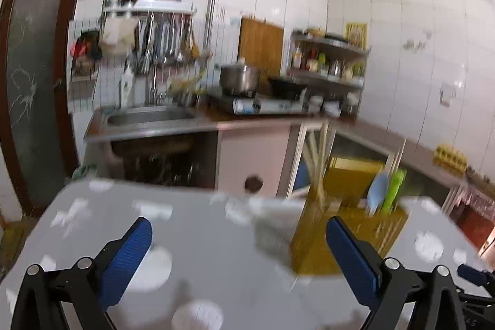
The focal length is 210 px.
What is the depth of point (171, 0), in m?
1.045
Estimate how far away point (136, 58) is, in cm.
110.1
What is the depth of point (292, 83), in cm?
134.4
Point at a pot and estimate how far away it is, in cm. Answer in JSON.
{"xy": [238, 78], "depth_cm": 117.0}
